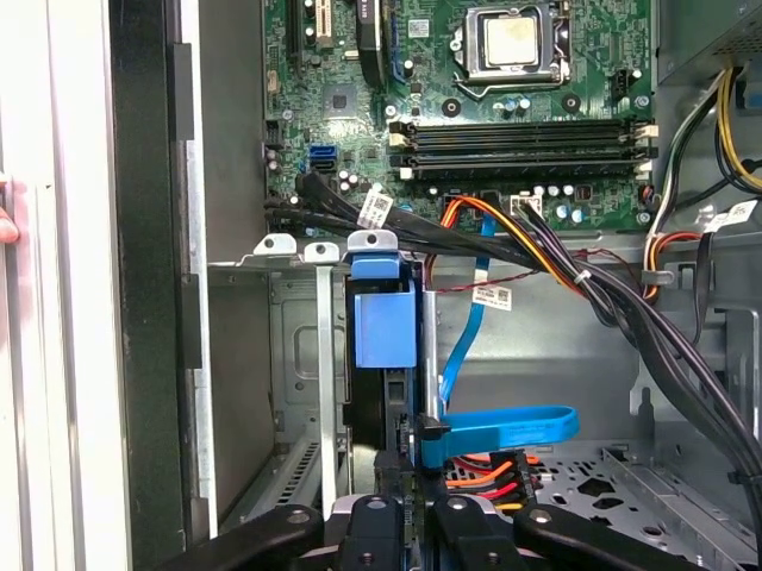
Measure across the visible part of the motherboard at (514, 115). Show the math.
Physical span ≈ 24.4 cm
Edge pixels: (267, 115), (653, 115)
Apparent span = 653 − 267 = 386 px
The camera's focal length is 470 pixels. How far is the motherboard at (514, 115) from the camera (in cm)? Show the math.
Distance from the camera = focal length × physical span ÷ apparent span = 470 × 24.4 ÷ 386 = 29.7 cm
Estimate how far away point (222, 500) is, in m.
0.21
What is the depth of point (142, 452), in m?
0.15
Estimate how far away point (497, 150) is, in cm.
29.3
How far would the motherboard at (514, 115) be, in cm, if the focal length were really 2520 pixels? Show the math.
Distance from the camera = focal length × physical span ÷ apparent span = 2520 × 24.4 ÷ 386 = 159.3 cm
